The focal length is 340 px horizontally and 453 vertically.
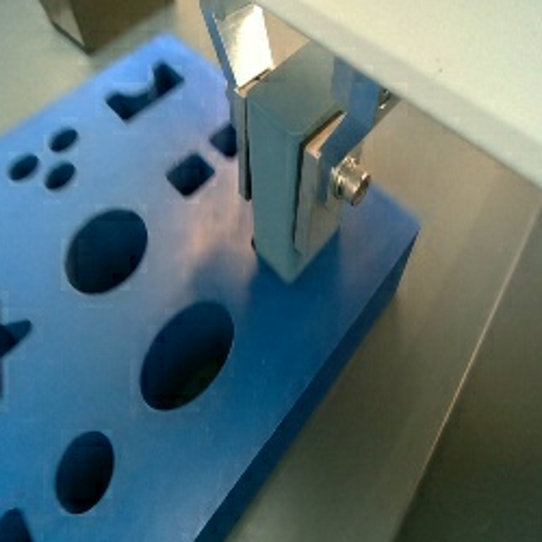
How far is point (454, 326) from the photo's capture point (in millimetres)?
211

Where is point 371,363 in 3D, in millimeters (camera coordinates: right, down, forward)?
(59, 41, 200)

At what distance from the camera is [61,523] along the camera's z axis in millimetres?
119

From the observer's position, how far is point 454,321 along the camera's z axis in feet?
0.696

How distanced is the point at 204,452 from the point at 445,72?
0.120m

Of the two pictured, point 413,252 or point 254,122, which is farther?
point 413,252

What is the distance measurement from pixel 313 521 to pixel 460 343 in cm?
11.8

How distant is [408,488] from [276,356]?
0.088m

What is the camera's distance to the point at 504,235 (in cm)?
24.3

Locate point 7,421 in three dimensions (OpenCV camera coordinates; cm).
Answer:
(-10.9, 4.7, 13.5)

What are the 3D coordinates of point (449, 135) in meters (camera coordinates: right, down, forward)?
(0.153, -0.087, 0.293)

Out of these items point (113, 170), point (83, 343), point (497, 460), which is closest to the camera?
point (83, 343)

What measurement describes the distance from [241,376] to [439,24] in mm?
114

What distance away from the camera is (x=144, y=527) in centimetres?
11.9

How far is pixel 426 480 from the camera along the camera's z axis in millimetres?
171

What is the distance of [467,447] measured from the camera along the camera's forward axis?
178 mm

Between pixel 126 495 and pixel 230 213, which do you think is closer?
pixel 126 495

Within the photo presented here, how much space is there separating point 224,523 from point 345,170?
0.118 metres

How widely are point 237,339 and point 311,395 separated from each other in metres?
0.040

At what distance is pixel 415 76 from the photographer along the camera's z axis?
68 mm

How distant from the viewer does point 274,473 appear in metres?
0.172

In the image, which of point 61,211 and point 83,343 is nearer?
point 83,343

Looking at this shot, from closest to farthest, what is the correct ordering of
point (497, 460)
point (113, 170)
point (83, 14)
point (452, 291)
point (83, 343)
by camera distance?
point (83, 343), point (497, 460), point (113, 170), point (452, 291), point (83, 14)
